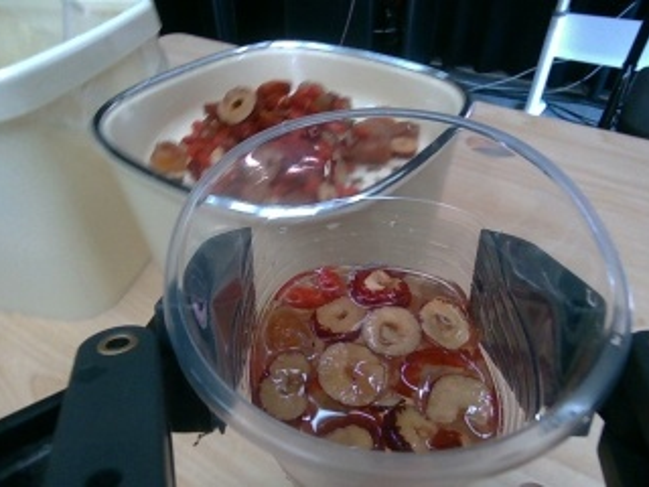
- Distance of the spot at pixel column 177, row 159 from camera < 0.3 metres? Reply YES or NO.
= YES
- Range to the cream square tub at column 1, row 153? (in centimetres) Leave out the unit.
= 18.8
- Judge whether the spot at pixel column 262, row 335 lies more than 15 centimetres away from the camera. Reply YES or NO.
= NO
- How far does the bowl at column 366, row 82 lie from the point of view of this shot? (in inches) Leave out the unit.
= 9.3
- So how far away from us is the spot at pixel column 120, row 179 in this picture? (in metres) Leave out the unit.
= 0.177
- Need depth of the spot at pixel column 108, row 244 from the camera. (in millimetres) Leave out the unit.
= 254
